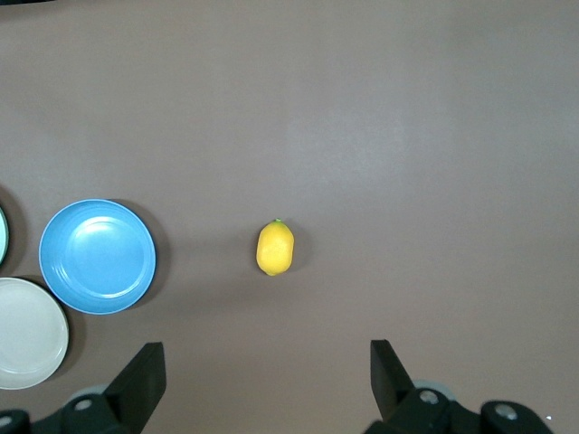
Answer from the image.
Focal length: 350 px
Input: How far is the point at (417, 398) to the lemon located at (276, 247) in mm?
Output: 448 millimeters.
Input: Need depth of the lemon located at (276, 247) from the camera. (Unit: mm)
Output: 549 millimeters.
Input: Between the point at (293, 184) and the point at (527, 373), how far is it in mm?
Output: 535 millimeters.
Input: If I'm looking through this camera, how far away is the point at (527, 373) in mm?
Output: 617 millimeters.
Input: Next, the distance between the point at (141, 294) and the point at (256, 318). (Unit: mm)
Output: 200 millimeters.
